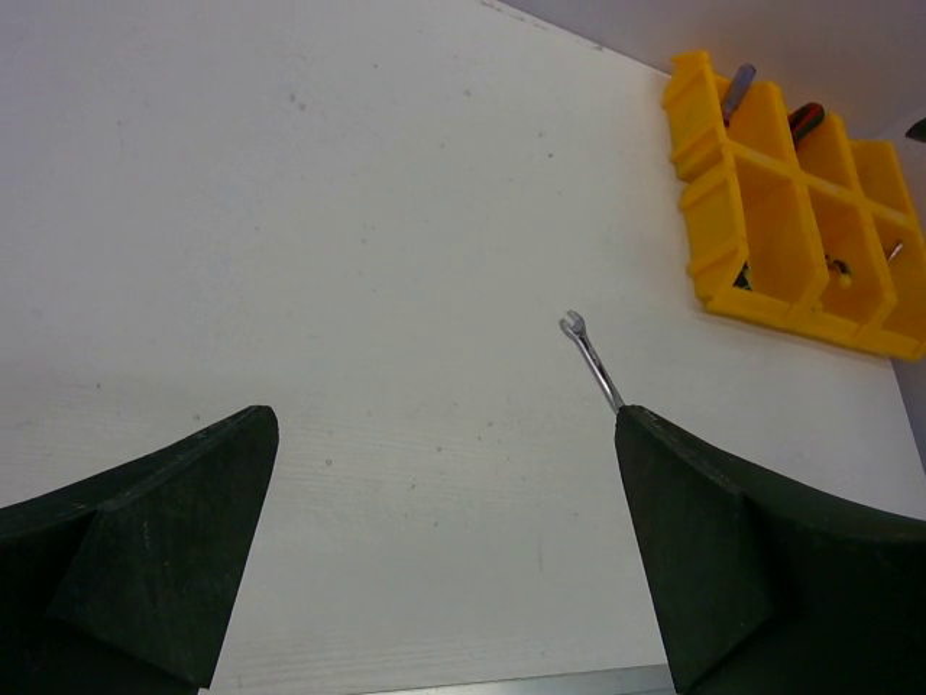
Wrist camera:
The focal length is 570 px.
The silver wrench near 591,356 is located 15.6 inches from the end effector's fingertips.
